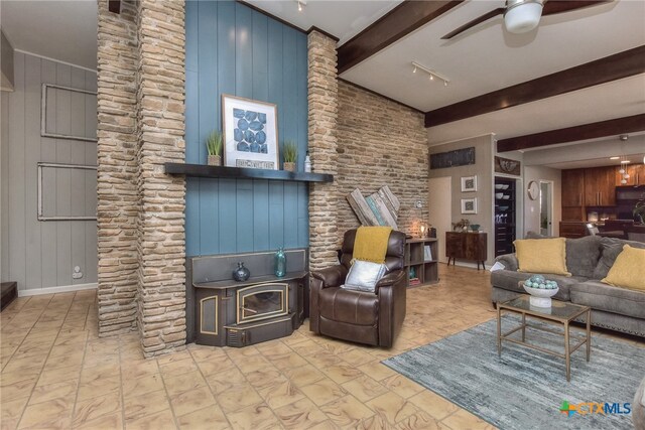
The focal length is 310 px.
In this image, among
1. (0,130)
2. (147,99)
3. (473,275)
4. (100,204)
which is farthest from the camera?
(473,275)

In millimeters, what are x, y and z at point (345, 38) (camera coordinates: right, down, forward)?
(292, -2269, 4035)

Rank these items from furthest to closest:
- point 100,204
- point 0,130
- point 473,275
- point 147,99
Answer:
point 473,275 > point 0,130 > point 100,204 > point 147,99

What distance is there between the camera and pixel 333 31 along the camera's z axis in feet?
12.7

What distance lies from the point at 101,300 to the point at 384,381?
2.91 metres

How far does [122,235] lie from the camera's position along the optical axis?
11.0 feet

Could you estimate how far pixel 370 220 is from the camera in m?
5.11

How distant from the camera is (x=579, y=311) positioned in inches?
98.4

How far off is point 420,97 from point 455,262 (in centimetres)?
378

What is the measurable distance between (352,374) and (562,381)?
60.8 inches

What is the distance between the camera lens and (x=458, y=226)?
22.9 ft

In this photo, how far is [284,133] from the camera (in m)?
3.64

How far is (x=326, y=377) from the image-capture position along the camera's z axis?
7.84 ft

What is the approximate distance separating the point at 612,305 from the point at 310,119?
368 cm

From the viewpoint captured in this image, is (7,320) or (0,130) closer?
(7,320)

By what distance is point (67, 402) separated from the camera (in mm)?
2074

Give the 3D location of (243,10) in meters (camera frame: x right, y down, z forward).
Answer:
(-0.85, -2.19, 3.36)

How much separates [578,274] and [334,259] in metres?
2.90

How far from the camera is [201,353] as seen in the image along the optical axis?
9.17ft

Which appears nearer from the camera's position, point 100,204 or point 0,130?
point 100,204

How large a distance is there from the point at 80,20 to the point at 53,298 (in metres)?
3.66

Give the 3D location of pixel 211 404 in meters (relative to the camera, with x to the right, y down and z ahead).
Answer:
(-0.73, 1.24, 2.06)

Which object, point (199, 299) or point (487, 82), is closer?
point (199, 299)
